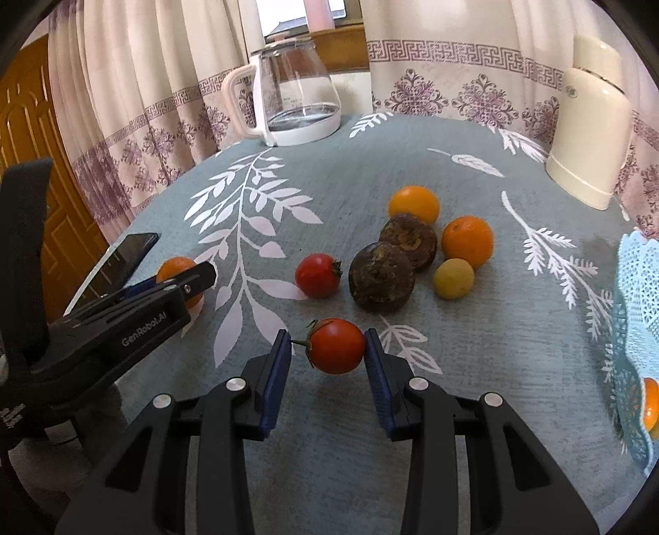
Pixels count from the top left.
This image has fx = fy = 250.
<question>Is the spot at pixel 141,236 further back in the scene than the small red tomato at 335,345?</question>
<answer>yes</answer>
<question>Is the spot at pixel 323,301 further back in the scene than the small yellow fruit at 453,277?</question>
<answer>yes</answer>
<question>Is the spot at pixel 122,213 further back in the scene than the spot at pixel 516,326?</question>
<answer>yes</answer>
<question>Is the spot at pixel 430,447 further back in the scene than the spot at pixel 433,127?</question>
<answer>no</answer>
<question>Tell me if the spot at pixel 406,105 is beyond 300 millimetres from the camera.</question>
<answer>yes</answer>
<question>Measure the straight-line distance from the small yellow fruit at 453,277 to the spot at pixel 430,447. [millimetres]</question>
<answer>approx. 114 millimetres</answer>
